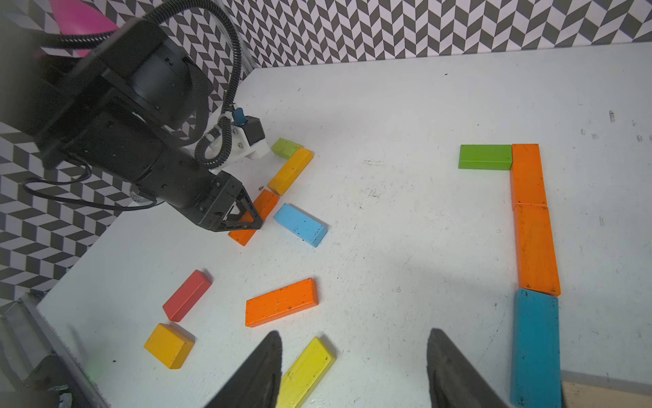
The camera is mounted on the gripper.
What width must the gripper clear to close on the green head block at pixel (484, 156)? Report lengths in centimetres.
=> About 3.2 cm.
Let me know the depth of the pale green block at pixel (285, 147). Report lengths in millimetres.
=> About 431 mm.
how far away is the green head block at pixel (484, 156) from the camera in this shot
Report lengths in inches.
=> About 11.5 in.
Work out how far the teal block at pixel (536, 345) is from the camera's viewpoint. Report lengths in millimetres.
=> About 186 mm.
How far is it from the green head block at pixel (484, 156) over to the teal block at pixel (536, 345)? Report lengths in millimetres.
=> About 201 mm.
